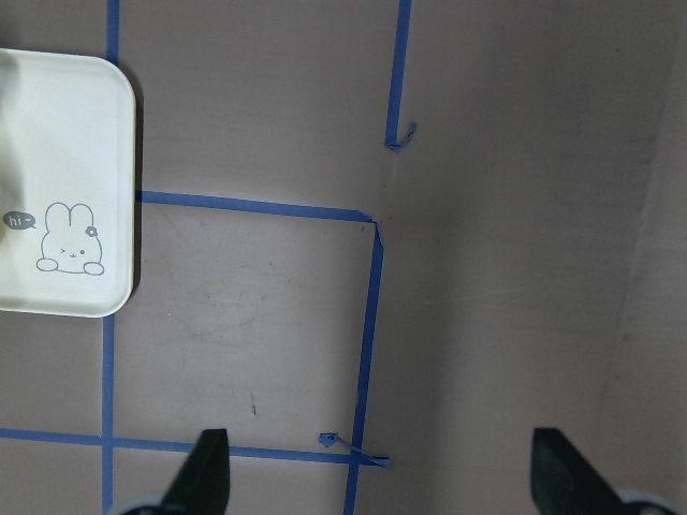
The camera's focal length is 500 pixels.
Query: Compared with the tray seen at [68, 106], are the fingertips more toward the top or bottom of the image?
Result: bottom
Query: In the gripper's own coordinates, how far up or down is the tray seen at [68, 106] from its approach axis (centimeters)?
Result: up: 15.7
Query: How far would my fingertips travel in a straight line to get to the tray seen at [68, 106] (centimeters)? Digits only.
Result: 40.6
